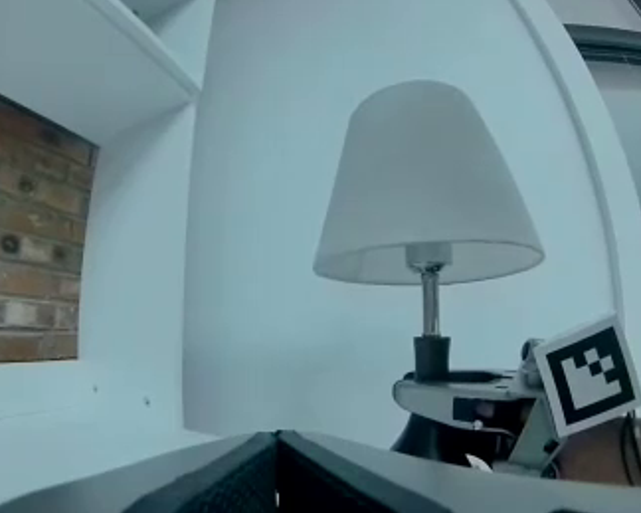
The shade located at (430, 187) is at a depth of 214 mm.
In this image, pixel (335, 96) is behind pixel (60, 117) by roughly 352 mm.
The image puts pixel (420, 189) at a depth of 215 mm.
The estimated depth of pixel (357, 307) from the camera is 616 mm.
